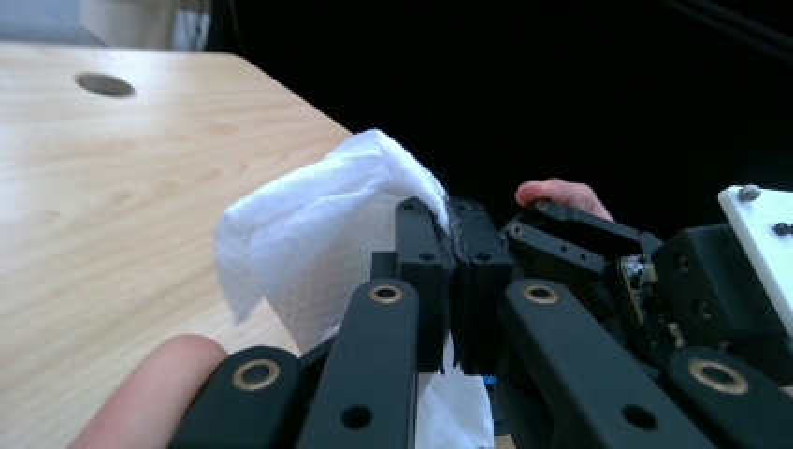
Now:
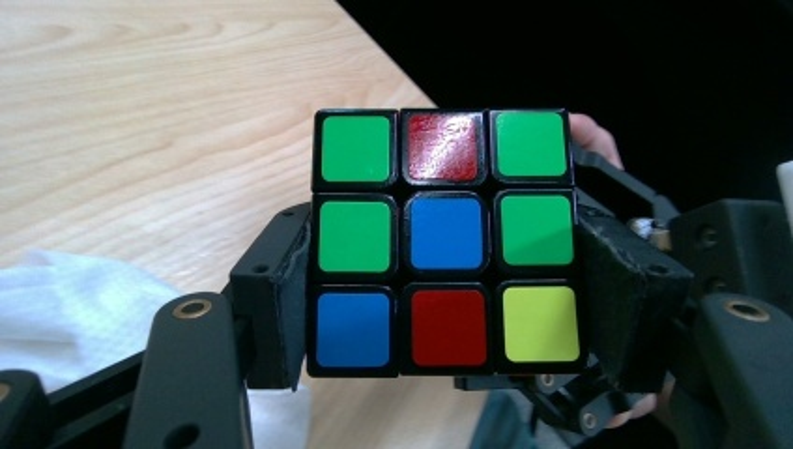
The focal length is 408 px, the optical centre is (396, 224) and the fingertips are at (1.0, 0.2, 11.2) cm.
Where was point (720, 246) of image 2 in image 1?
[694, 270]
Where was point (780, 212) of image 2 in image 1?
[732, 233]
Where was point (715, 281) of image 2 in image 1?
[699, 303]
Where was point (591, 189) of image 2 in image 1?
[576, 238]
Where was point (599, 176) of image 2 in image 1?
[582, 227]
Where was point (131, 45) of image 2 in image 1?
[175, 195]
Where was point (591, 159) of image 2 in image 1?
[571, 214]
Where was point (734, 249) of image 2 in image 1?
[704, 272]
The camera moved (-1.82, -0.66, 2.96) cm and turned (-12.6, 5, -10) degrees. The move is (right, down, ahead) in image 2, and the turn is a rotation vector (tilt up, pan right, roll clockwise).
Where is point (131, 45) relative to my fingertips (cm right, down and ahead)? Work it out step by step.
In image 1: (175, 195)
Lens distortion: small
Without the rotation = (175, 195) rotated by (12.6, -5, 10) degrees = (131, 52)
Shift in y = 52 - 45 = 7 px, too small to triangulate
Depth by eye ≈ 26.7 cm
Right of the camera ≈ -17.5 cm
Down from the camera ≈ -11.9 cm
From the fingertips = (right, down, depth) - fingertips = (-17.5, -11.9, 26.7) - (1.0, 0.2, 11.2) = (-18.5, -12.1, 15.5) cm
Between the fingers? no
